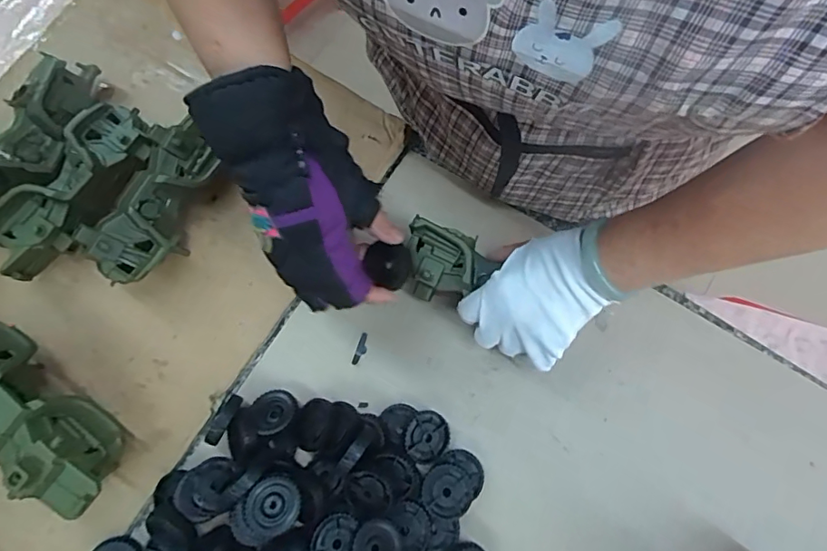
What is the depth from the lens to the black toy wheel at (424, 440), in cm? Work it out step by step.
Opposite edges: (426, 410), (426, 464)
Actual size parallel to the image plane ≈ 4.9 cm
Size in the image = 464 − 410 = 54 px
Focal length ≈ 510 px
Distance = focal length × actual size / size in the image = 510 × 4.9 / 54 = 46.3 cm
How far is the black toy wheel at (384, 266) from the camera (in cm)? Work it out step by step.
Opposite edges: (362, 265), (413, 265)
Actual size parallel to the image plane ≈ 4.5 cm
Size in the image = 413 − 362 = 51 px
Distance = focal length × actual size / size in the image = 510 × 4.5 / 51 = 45.0 cm
